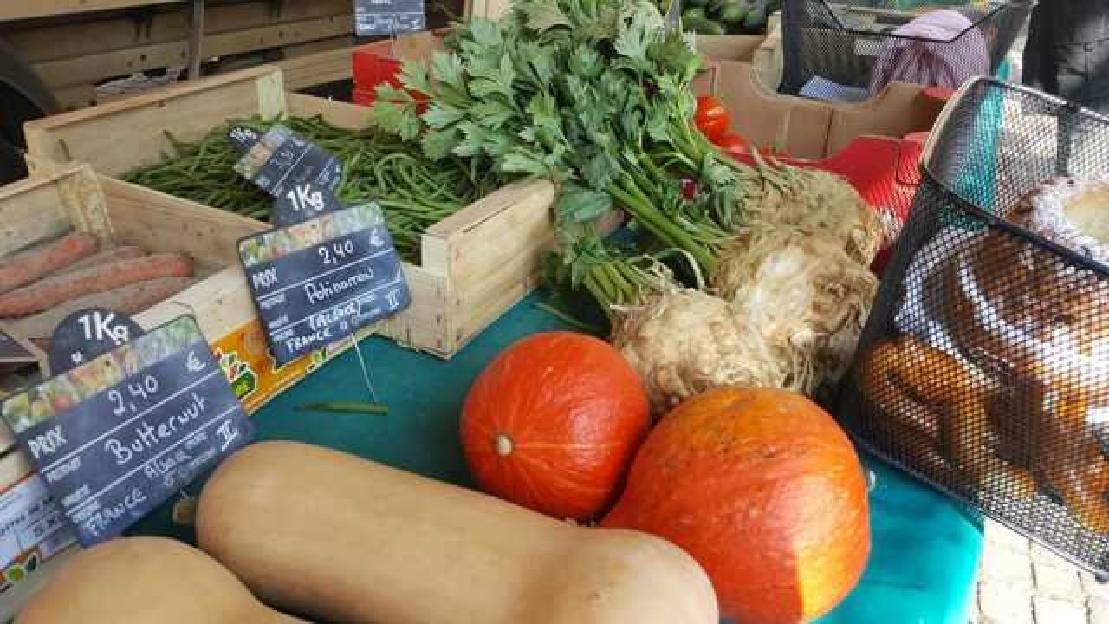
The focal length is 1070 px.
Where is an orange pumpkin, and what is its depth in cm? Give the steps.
Location: (555, 423)
Endpoints: (491, 493), (621, 356)
Span in the image = sqrt((621 - 491)^2 + (493 - 356)^2) = 189 px
Physical span: about 13.8 cm
Distance = focal length * physical span / span in the image = 1070 * 13.8 / 189 = 78.1 cm
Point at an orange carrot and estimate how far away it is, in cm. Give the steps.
Location: (104, 300)
Endpoints: (11, 328), (193, 281)
Span in the image = sqrt((193 - 11)^2 + (328 - 281)^2) = 188 px
Physical span: about 16.9 cm
Distance = focal length * physical span / span in the image = 1070 * 16.9 / 188 = 96.2 cm
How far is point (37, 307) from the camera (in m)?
0.959
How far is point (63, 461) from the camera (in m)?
0.714
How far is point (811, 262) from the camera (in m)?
0.979
